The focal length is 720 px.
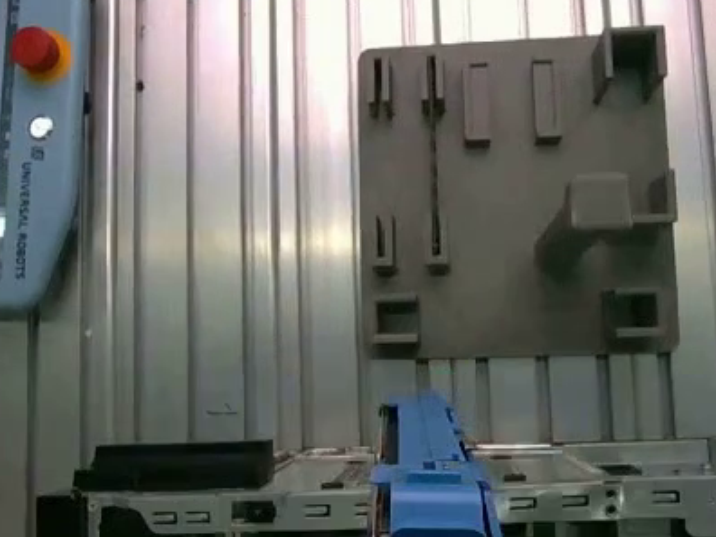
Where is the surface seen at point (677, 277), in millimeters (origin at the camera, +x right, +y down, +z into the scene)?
(213, 6, 471)

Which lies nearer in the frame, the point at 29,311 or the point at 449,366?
the point at 449,366

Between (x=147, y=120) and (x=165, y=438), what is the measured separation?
231 mm

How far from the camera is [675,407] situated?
18.07 inches

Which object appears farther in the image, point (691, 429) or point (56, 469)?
point (56, 469)

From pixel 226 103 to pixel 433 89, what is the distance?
5.99 inches

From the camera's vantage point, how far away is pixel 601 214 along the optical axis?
338mm

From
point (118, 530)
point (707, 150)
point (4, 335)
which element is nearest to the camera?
point (118, 530)

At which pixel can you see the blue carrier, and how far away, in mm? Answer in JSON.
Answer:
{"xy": [436, 523], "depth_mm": 125}

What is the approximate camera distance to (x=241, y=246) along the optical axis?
0.514 m

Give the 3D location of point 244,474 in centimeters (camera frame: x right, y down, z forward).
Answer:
(-5.3, 9.7, 33.6)

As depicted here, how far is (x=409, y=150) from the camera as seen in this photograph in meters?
0.500

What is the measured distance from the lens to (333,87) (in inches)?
20.54

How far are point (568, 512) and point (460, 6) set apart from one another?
1.207ft

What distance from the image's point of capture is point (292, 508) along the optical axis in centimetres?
31.0

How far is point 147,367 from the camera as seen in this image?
0.510 meters

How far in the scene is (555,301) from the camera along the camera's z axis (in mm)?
474
